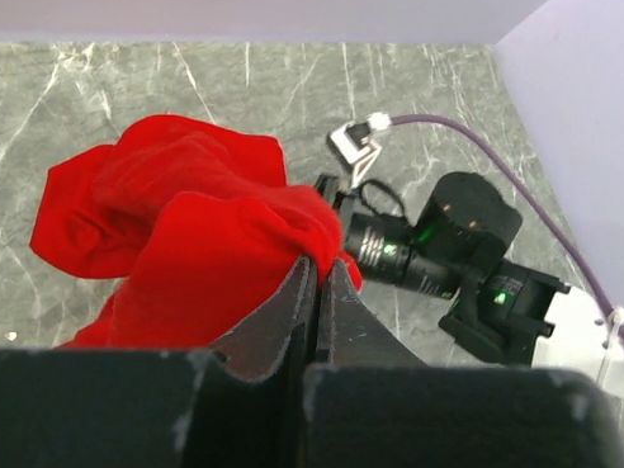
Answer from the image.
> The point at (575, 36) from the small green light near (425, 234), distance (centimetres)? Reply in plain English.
The vector from the point at (575, 36) to the small green light near (425, 234) has a length of 58.6 cm.
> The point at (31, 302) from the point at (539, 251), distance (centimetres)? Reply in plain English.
The vector from the point at (31, 302) to the point at (539, 251) has a length of 67.0 cm.
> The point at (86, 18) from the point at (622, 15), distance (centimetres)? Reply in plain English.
The vector from the point at (86, 18) to the point at (622, 15) has a length of 72.1 cm.
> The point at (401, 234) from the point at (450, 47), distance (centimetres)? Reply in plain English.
The vector from the point at (401, 234) to the point at (450, 47) has a length of 52.0 cm.
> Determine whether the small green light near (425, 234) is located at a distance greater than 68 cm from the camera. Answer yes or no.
No
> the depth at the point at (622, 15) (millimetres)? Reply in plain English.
From the viewpoint of this photo, the point at (622, 15) is 690 mm away.
